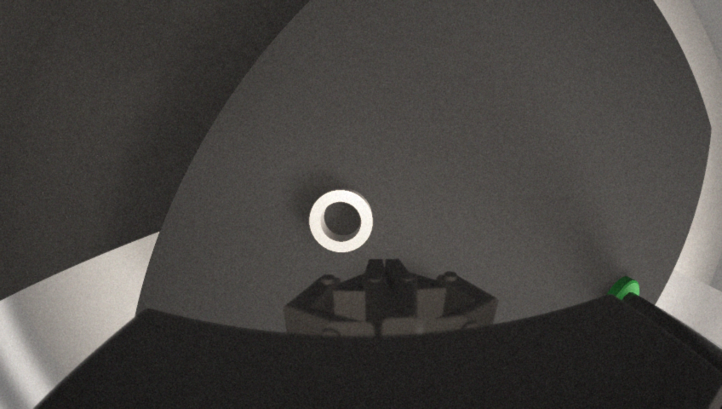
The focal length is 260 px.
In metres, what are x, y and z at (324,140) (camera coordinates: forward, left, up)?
(0.210, 0.030, 0.053)

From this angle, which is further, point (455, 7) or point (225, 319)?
point (225, 319)

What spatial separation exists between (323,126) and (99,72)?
18.79 inches

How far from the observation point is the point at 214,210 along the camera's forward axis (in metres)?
0.221

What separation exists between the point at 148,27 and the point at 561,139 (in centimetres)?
67.0

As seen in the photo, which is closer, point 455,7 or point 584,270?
point 455,7

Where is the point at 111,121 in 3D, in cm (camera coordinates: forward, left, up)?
(35.2, 53.0, 17.6)

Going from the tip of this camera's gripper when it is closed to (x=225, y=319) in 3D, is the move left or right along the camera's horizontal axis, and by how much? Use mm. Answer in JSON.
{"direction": "left", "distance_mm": 158}

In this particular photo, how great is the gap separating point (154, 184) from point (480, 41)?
2.900ft

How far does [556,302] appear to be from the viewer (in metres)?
0.233

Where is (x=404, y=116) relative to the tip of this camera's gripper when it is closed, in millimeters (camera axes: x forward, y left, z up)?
(98, -27, 107)

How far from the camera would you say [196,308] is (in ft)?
0.785

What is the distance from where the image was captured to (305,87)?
20.3 cm

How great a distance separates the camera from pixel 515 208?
0.217m

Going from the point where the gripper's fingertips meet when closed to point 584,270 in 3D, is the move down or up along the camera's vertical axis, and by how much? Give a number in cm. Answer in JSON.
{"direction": "down", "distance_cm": 4.6}

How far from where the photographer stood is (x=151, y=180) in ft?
2.013

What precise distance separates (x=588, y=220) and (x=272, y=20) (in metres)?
0.878

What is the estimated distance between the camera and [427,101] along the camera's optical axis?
204 mm

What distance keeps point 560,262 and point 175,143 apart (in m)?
0.909

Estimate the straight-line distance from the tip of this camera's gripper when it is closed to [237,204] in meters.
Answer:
0.169

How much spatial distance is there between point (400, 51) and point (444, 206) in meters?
0.140

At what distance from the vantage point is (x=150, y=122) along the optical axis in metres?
0.476

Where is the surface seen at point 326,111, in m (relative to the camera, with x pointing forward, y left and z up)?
(0.206, 0.029, 0.078)

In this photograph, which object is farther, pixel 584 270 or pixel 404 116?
pixel 584 270

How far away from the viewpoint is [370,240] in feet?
0.731
